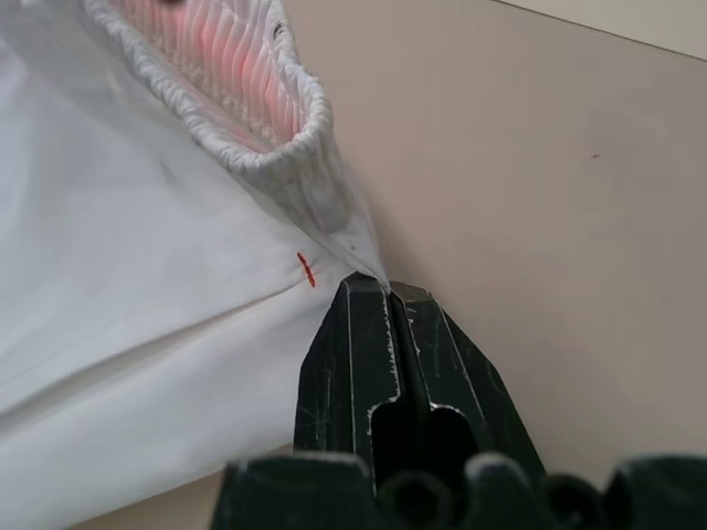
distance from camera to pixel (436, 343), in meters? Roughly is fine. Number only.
0.07
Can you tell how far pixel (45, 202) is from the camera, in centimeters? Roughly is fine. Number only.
17
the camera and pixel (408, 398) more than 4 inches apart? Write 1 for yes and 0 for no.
0
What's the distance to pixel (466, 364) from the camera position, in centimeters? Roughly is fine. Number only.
6
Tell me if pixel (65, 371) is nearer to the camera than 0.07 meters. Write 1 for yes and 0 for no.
0
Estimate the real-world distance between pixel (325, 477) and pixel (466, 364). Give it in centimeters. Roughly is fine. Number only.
3
